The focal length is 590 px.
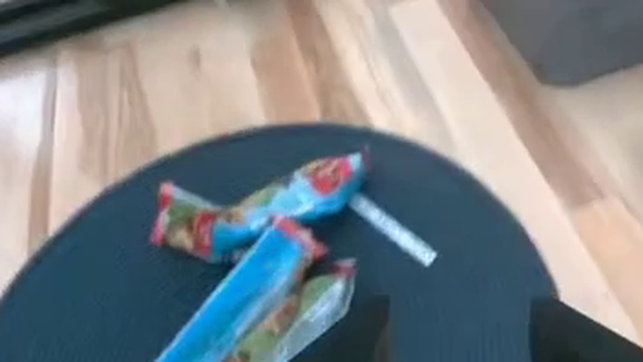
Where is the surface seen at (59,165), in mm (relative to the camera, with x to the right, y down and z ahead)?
(-210, -11, 516)

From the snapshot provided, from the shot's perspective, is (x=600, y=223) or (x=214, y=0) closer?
(x=600, y=223)

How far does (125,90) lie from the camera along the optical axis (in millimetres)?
559

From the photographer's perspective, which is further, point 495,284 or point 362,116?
point 362,116

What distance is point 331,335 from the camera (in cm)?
8.6

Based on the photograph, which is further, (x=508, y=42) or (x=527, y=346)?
(x=508, y=42)

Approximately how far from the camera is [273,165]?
0.458 metres

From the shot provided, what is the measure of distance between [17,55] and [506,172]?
494 mm

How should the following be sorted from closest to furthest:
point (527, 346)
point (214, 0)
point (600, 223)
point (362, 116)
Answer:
point (527, 346)
point (600, 223)
point (362, 116)
point (214, 0)

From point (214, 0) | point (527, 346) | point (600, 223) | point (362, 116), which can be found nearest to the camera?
point (527, 346)

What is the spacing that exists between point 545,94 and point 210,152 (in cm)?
26.3

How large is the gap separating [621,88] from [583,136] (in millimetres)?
58

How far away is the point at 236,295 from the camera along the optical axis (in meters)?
0.355

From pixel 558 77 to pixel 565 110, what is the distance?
0.028 m

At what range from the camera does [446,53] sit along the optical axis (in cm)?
49.4

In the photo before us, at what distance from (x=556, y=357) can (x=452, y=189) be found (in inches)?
12.75

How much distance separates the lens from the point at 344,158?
40.5cm

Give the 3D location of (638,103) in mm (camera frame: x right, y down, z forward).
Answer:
(234, -58, 414)

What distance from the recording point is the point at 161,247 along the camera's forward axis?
17.04 inches

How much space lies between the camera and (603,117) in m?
0.413

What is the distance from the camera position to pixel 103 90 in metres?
0.566

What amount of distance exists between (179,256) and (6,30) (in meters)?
0.357

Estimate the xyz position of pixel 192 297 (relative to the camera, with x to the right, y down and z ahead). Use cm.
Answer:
(-8.2, 7.6, 39.9)
